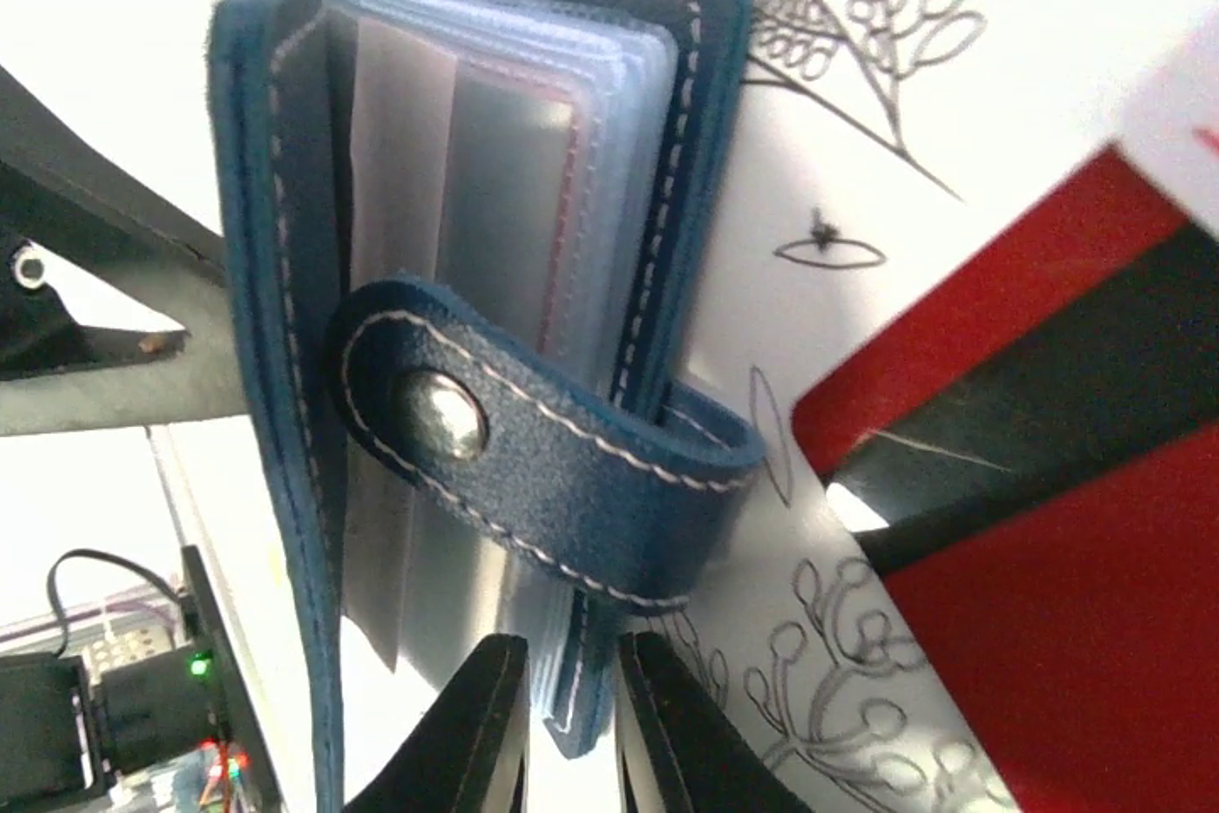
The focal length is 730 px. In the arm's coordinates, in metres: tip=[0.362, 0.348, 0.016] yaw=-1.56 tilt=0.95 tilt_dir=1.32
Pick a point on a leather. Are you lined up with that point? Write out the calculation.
Leather: pixel (603, 490)
Going straight down, the gripper lands at: (583, 671)
Error right in the image ≈ 0.017 m
Error up in the image ≈ 0.032 m
Image right, in the arm's axes = (cos(yaw), sin(yaw)) = (cos(-1.56), sin(-1.56)) = (0.011, -1.000)
Image up, in the arm's axes = (-sin(yaw), cos(yaw)) = (1.000, 0.011)
Move = error right * image right + error up * image up = 0.017 * (0.011, -1.000) + 0.032 * (1.000, 0.011) = (0.032, -0.017) m
Goal = tip + move = (0.362, 0.348) + (0.032, -0.017) = (0.394, 0.331) m
Length of the move = sqrt(0.032^2 + (-0.017)^2) = 0.036 m
Lined up (within 0.02 m)? 0.036 >= 0.02, so no
